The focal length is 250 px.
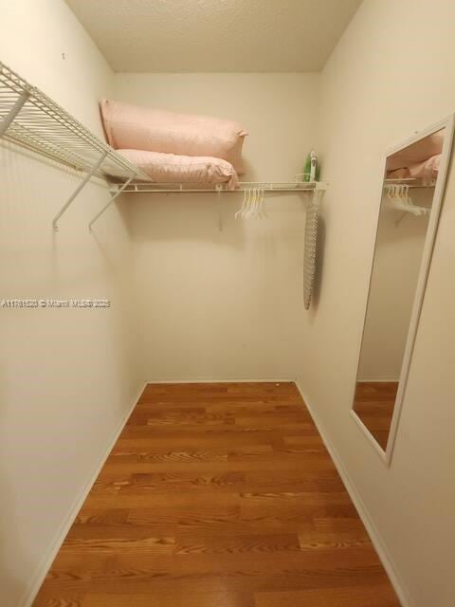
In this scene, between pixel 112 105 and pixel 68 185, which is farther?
pixel 112 105

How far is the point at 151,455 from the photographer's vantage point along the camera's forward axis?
1.65 meters

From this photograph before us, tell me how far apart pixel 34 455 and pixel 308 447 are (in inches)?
61.3

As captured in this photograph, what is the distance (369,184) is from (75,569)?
87.5 inches

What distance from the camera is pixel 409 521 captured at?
0.96 m

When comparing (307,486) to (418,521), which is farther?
(307,486)

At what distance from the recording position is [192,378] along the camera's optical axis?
8.04 feet

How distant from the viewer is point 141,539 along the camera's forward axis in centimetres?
119

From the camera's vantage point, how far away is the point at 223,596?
1005 mm

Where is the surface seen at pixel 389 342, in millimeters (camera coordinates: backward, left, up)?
(-1117, -727, -177)

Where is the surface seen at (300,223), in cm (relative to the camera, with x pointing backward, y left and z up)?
(-208, -61, 67)

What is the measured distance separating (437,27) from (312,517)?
2.08m

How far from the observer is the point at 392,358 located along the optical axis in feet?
3.56

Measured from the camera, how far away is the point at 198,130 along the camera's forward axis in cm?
165

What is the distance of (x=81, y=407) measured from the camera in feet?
4.48

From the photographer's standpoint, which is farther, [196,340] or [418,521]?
[196,340]

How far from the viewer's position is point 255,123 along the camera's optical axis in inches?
75.2

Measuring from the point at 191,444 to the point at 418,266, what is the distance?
66.4 inches

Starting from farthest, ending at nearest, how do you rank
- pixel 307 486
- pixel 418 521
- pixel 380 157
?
pixel 307 486, pixel 380 157, pixel 418 521

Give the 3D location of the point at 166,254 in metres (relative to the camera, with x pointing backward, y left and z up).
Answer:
(-2.14, 0.53, 0.42)

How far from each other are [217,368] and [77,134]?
2.01 metres

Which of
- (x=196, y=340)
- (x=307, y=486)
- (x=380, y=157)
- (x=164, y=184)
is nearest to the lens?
(x=380, y=157)

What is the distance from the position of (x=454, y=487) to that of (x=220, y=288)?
5.86 ft
